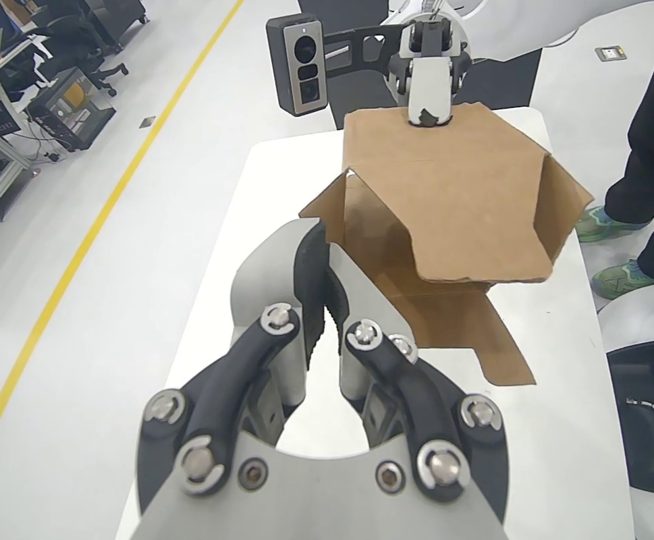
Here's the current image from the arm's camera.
Question: What's the depth of pixel (216, 48) in this frame?
Answer: 2.58 meters or so.

Question: How far back from the lens is pixel (151, 335)?
Answer: Maybe 1.39 meters.

Question: Identify whichever of pixel (43, 219) and pixel (553, 333) lies farther from the camera.
Answer: Looks like pixel (43, 219).

Question: Say the depth of pixel (215, 173).
Answer: Depth: 1.78 meters.

Question: Need the farther of pixel (104, 165) and pixel (197, 22) from the camera.
Answer: Pixel (197, 22) is more distant.

